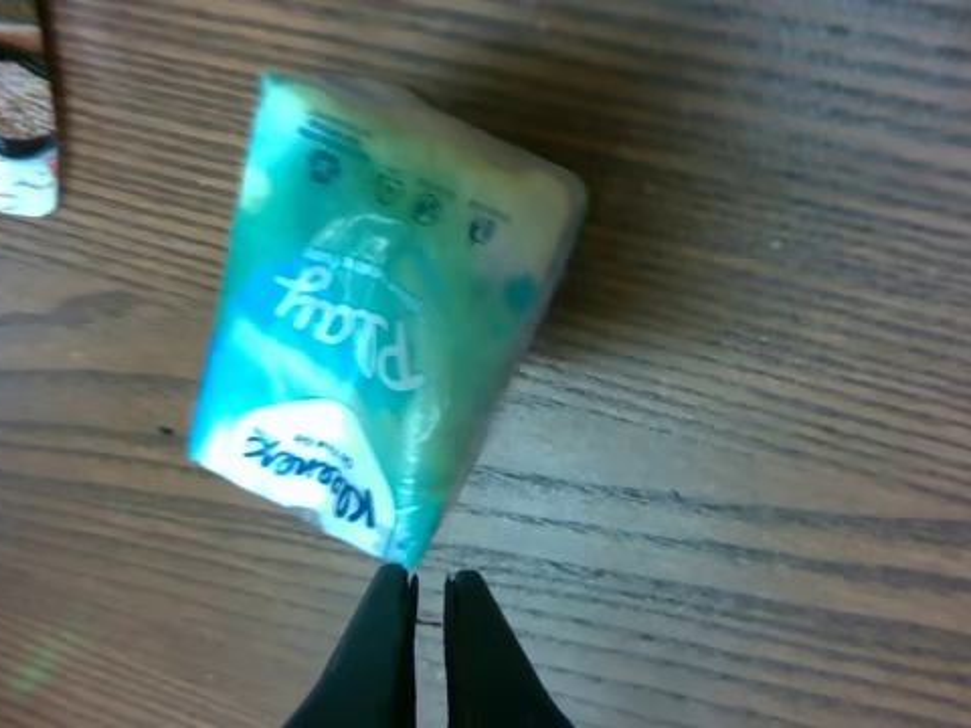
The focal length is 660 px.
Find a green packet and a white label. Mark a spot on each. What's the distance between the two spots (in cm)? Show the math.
Green packet: pixel (407, 223), depth ≈ 9.2 cm
White label: pixel (290, 451), depth ≈ 11.3 cm
Offset across the image ≈ 4.1 cm
Depth offset = 11.3 − 9.2 = 2.1 cm
Distance = √(offset across the image² + depth offset²) = √(4.1² + 2.1²) = 4.6 cm
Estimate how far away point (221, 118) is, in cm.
12.7
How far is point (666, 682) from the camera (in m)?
0.15
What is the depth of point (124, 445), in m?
0.17
